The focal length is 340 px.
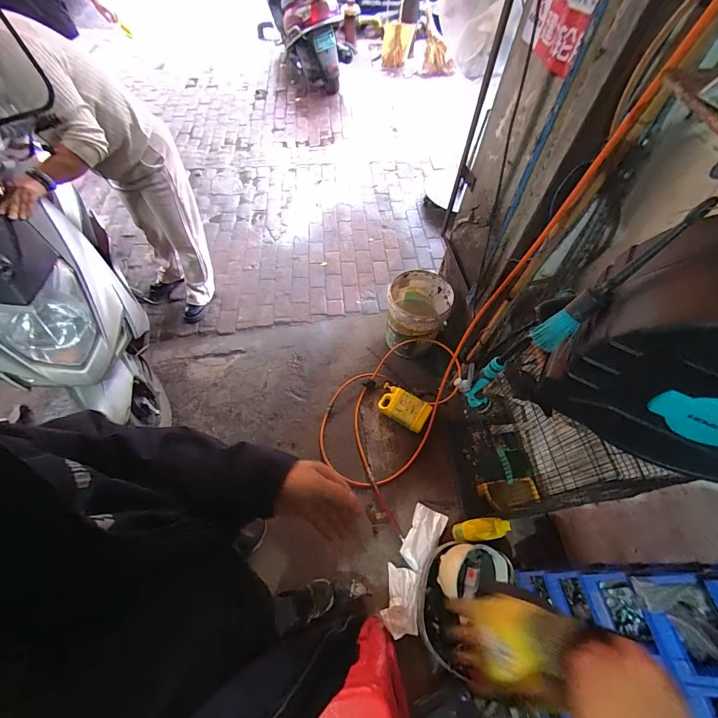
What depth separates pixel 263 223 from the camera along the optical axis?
7.461ft

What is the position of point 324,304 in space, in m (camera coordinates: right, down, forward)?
(-0.198, -0.314, 1.939)

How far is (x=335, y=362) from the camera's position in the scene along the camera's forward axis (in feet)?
5.637

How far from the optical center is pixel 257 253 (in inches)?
84.65

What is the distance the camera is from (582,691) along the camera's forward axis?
304 millimetres

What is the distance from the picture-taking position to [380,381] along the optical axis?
1.646 meters

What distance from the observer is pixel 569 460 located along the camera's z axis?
1174 mm

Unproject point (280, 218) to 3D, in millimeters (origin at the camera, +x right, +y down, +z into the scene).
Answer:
(-538, -961, 2309)

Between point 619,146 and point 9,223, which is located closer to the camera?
point 619,146

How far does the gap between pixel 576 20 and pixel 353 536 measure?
1.644 meters

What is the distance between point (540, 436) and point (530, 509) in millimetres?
272

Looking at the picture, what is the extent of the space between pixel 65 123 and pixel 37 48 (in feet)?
0.577

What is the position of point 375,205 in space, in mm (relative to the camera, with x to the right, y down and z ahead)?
(110, -1071, 2351)

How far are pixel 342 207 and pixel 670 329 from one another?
87.37 inches

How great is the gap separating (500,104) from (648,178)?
552mm

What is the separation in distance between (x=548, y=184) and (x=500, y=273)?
32.7cm

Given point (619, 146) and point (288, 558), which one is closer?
point (619, 146)

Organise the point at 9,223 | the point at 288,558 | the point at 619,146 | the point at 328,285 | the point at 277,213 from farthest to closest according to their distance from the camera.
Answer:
the point at 277,213
the point at 328,285
the point at 288,558
the point at 9,223
the point at 619,146

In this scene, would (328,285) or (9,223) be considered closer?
(9,223)

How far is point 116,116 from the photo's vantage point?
1.132 metres

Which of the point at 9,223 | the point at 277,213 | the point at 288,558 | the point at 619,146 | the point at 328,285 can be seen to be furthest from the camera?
the point at 277,213

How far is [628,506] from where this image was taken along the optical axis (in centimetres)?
102.4

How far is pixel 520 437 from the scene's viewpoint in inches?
56.61
